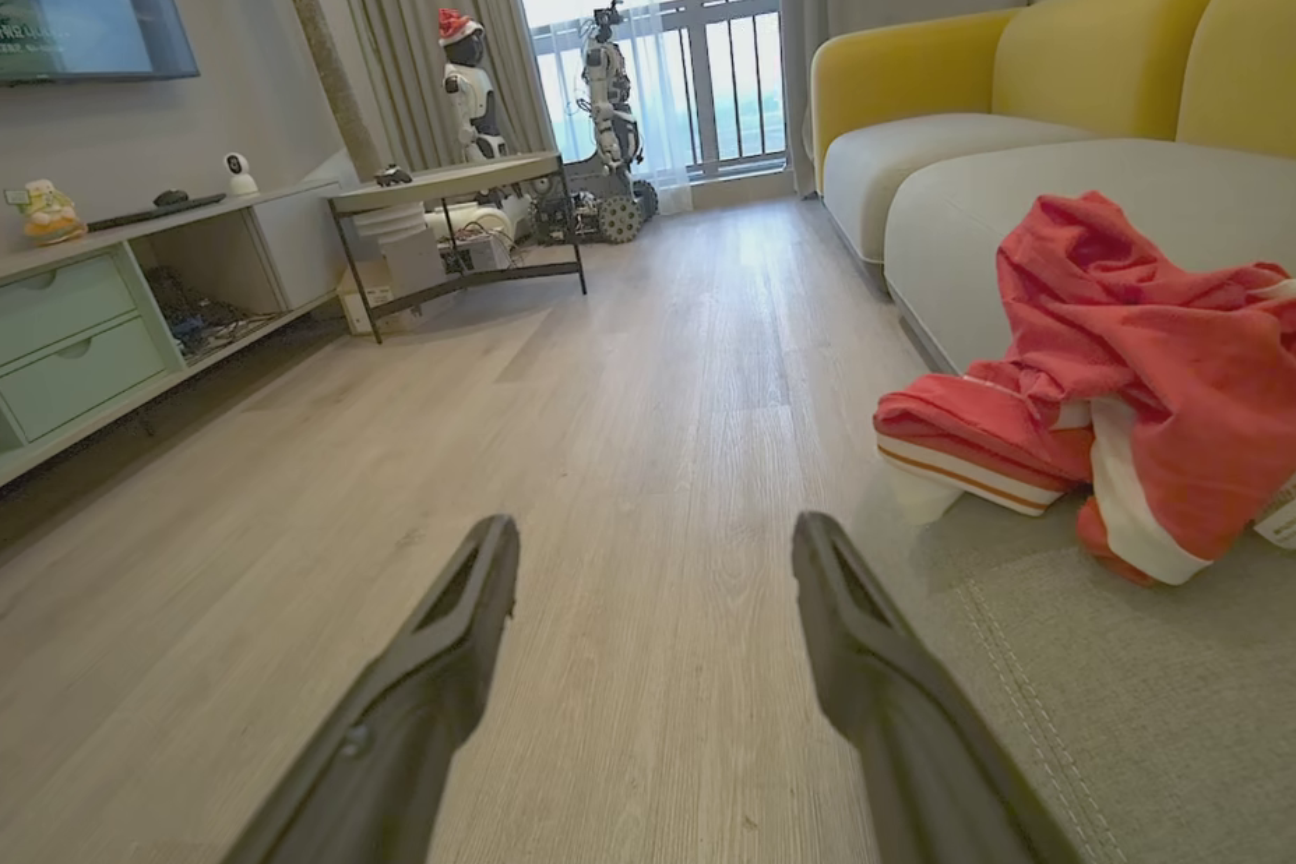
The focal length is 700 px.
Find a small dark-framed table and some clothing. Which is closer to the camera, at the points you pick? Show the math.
Small dark-framed table: pixel (475, 176), depth ≈ 207.7 cm
Clothing: pixel (1169, 381), depth ≈ 27.9 cm
Comparison: 27.9 < 207.7
Answer: clothing
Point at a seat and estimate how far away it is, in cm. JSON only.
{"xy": [1295, 732], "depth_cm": 22.7}
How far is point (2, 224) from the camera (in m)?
1.643
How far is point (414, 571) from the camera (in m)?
1.055
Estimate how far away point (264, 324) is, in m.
2.027
